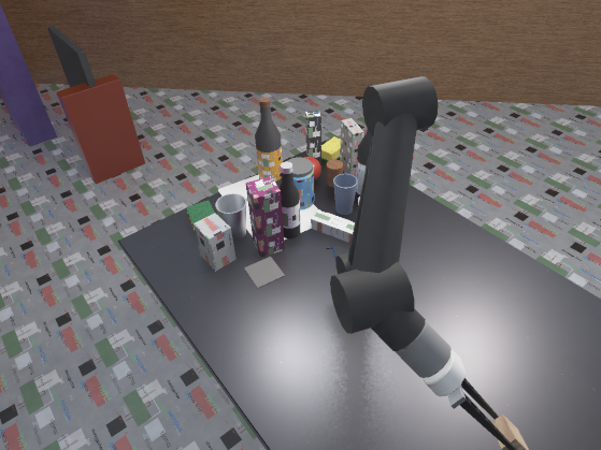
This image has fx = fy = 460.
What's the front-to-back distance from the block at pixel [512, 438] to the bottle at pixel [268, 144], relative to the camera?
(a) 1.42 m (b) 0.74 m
b
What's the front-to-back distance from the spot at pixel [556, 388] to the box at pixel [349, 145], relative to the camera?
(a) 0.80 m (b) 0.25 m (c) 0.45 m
c
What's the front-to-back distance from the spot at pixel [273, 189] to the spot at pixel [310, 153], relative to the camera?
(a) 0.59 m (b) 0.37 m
b
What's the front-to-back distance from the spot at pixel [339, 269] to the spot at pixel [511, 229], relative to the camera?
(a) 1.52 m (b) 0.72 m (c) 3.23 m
a
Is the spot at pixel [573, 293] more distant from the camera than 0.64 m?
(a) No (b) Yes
b
